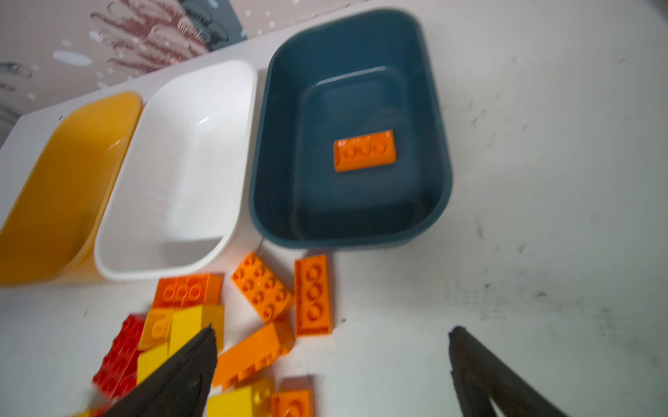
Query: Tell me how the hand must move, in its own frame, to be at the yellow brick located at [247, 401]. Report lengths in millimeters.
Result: left 66 mm, down 116 mm and forward 34 mm
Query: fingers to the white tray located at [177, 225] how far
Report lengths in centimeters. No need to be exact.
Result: 28 cm
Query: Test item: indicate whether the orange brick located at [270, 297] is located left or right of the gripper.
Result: left
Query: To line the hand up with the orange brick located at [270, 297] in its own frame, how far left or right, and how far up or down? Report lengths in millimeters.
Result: left 59 mm and down 79 mm
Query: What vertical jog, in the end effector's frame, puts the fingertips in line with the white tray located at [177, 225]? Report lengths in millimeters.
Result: down 64 mm
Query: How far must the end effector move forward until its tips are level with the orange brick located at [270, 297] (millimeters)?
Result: 95 mm
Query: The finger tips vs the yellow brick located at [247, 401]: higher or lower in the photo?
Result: higher
